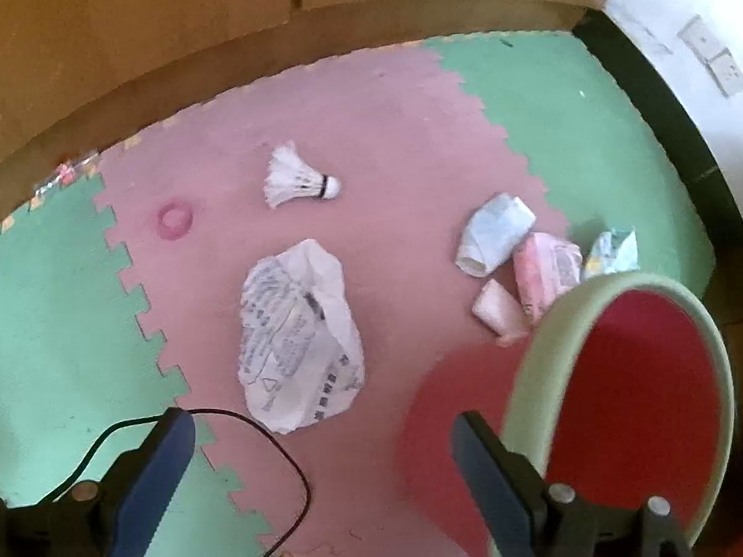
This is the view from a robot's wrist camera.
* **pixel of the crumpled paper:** (300,335)
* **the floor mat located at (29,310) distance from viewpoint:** 35.8cm
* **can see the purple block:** false
